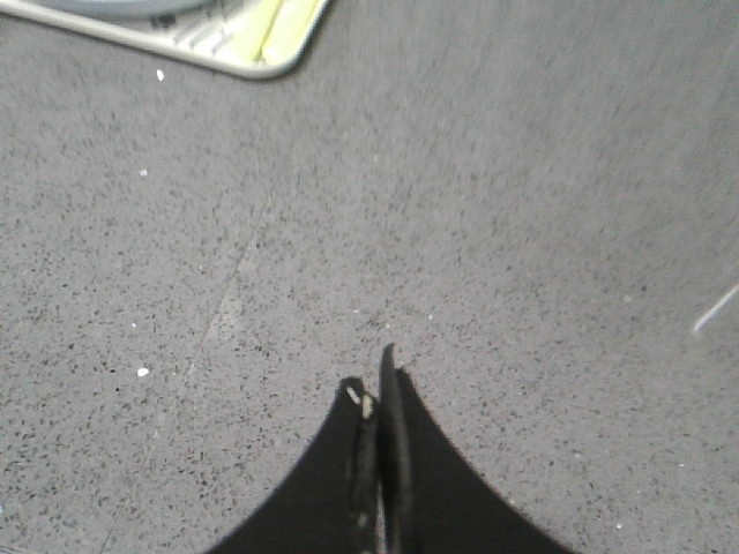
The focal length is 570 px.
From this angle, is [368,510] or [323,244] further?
[323,244]

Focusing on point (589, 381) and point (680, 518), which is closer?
point (680, 518)

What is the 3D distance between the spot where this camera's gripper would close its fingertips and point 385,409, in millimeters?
21

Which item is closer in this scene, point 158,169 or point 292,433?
point 292,433

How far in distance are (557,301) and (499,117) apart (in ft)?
0.520

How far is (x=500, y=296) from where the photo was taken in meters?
0.333

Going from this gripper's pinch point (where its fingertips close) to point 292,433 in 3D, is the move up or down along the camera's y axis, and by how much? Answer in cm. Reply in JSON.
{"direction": "down", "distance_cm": 5.0}

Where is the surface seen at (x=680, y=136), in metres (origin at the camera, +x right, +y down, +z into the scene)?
(0.237, -0.096, 0.433)

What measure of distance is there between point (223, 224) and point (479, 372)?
17.1 centimetres

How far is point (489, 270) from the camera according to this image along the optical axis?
1.123 feet

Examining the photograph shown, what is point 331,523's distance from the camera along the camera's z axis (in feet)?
0.219

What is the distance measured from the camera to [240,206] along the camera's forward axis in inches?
13.75

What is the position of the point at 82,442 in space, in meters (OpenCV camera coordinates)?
(-0.130, 0.082, 0.263)

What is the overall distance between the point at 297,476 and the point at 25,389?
0.250m

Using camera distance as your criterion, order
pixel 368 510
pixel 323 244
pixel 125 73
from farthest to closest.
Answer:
pixel 125 73 > pixel 323 244 > pixel 368 510

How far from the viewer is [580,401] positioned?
0.300m

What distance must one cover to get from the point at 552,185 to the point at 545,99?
90mm

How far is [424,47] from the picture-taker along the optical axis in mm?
461

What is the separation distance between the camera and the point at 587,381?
307mm

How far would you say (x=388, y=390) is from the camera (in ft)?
0.345

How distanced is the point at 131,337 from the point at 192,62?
0.221 m

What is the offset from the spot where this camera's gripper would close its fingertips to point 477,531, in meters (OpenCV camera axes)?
(0.010, -0.002, -0.052)

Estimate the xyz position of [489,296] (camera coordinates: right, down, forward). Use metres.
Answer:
(0.072, 0.019, 0.332)

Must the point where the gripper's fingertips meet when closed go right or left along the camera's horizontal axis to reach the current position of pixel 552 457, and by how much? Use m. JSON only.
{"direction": "right", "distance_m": 0.089}

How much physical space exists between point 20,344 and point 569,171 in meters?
0.350

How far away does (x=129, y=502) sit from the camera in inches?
9.86

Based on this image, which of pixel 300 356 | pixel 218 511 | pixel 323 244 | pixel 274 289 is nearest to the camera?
pixel 218 511
